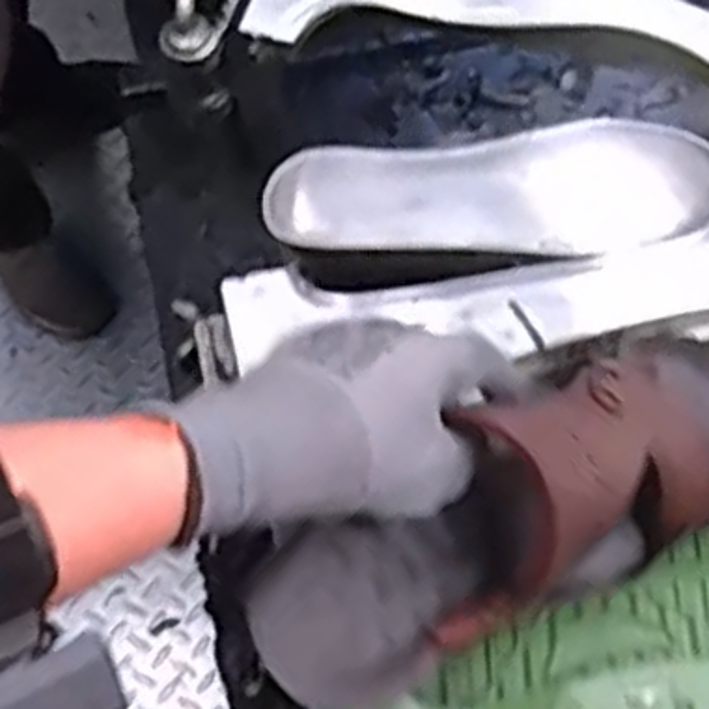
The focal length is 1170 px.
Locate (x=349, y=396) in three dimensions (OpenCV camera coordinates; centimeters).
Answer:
(-0.1, 1.7, 46.8)

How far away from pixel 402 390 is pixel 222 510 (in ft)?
0.309

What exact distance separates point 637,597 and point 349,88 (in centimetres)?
46.3

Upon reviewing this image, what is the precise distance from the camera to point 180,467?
0.425 m

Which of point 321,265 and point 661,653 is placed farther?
point 321,265

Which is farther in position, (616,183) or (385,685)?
(616,183)

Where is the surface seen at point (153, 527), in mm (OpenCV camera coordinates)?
(-71, 62, 421)

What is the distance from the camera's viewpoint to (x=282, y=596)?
0.517 meters

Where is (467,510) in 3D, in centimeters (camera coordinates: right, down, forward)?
(5.4, 7.4, 55.1)

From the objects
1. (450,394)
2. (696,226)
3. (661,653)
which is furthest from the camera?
(696,226)

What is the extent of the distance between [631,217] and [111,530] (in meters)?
0.348

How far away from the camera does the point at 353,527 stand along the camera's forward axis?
52.6 cm

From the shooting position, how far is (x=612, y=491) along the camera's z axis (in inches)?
19.72

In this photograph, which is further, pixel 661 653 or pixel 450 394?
pixel 661 653

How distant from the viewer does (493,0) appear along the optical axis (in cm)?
73.8

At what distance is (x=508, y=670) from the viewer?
571mm

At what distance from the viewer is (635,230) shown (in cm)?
62.8

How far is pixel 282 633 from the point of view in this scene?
51.7cm

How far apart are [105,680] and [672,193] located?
1.327 ft

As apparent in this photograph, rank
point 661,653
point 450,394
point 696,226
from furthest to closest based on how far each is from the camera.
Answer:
1. point 696,226
2. point 661,653
3. point 450,394

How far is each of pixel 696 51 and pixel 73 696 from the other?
0.530 meters

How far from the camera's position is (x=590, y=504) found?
497mm

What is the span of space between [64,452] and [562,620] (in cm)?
28.4
